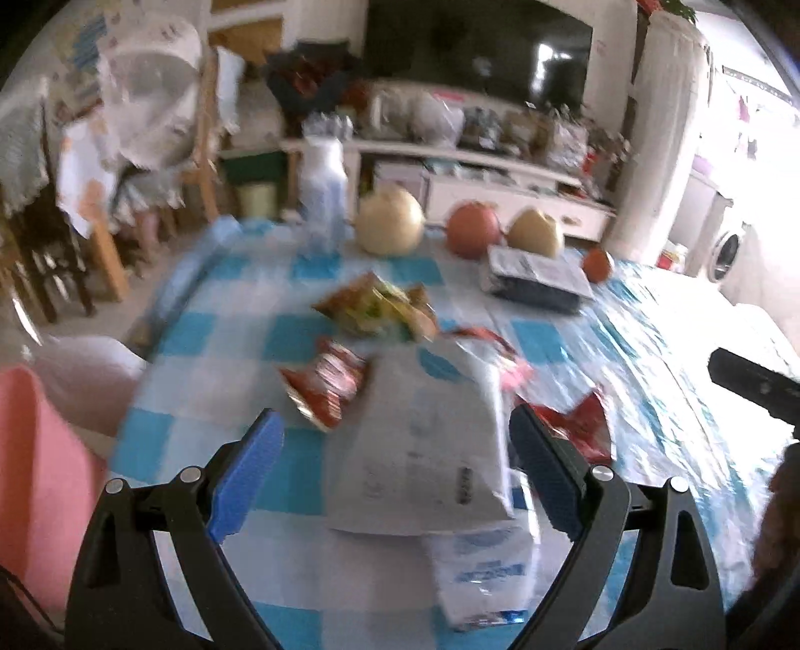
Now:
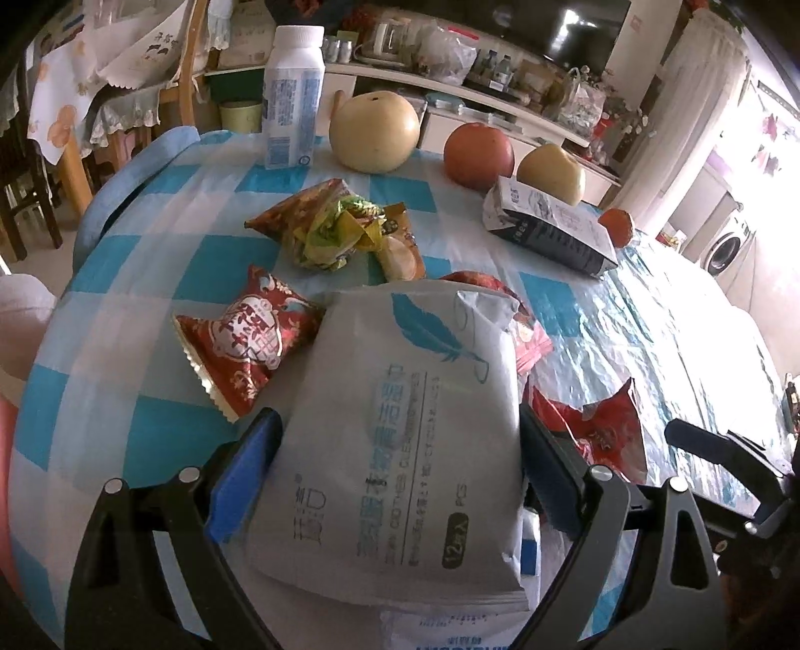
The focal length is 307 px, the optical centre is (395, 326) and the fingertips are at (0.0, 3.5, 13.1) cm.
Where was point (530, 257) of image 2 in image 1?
[520, 307]
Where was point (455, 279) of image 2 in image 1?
[458, 333]
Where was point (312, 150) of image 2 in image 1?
[342, 241]
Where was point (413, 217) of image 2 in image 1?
[428, 291]
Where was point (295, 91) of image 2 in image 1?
[325, 197]
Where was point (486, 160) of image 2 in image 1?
[478, 235]
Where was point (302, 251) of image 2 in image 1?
[355, 324]
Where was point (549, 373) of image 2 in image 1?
[536, 390]
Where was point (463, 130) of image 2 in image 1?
[458, 213]
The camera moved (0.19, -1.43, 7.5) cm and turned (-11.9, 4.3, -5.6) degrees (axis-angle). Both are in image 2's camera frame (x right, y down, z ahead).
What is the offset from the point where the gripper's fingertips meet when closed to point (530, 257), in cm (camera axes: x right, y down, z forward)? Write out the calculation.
In image 1: (520, 307)
Lens distortion: too large to triangulate
Estimated depth ≈ 23.3 cm
Right of the camera ≈ 11.3 cm
Down from the camera ≈ -5.8 cm
From the fingertips = (right, down, depth) - fingertips = (11.3, -5.8, 23.3) - (0.0, 3.5, 13.1) = (11.3, -9.3, 10.2) cm
Is that point where the fingertips would close? no
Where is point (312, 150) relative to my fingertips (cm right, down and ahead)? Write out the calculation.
In image 1: (342, 241)
Lens distortion: too large to triangulate
Estimated depth ≈ 23.5 cm
Right of the camera ≈ -7.4 cm
Down from the camera ≈ -15.8 cm
From the fingertips = (right, down, depth) - fingertips = (-7.4, -15.8, 23.5) - (0.0, 3.5, 13.1) = (-7.4, -19.3, 10.4) cm
Is that point where the fingertips would close? no
